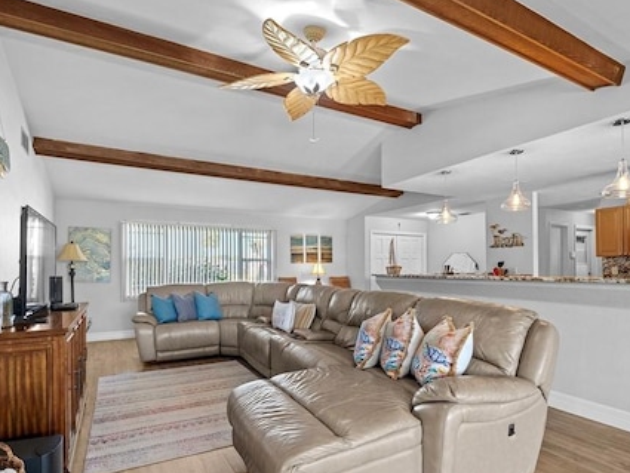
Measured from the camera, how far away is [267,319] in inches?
189

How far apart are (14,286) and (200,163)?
3.11 m

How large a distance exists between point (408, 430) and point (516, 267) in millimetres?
4797

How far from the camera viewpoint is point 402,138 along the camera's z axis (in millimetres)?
4845

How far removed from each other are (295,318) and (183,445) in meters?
1.93

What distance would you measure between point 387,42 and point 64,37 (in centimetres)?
219

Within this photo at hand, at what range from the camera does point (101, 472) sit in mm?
1990

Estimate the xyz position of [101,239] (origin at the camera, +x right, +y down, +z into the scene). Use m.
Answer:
(-3.61, 0.07, 5.99)

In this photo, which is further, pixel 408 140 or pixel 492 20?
pixel 408 140

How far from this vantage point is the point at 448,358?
6.89 feet

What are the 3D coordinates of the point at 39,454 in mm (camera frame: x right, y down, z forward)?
(-1236, 976, 1502)

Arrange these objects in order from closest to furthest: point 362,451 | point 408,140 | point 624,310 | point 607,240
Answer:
point 362,451 → point 624,310 → point 408,140 → point 607,240

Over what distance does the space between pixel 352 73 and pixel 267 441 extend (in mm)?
2223

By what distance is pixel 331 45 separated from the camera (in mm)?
2940

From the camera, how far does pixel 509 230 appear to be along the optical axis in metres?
5.89

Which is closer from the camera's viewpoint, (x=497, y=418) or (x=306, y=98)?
(x=497, y=418)

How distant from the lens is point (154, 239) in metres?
6.44

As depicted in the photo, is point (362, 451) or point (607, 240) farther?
point (607, 240)

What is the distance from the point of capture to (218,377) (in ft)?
12.5

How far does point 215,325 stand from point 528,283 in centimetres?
355

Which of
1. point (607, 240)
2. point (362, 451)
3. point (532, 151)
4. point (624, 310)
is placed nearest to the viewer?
point (362, 451)

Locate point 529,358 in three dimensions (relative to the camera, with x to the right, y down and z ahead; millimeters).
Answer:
(1173, 680, 2061)

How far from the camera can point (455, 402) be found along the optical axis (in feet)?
5.61
